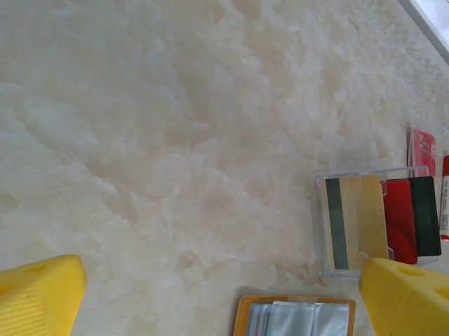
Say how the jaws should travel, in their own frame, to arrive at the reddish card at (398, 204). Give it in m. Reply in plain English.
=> Shift 0.178 m right, 0.081 m down and 0.165 m forward.
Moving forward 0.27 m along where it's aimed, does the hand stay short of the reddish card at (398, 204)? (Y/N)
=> N
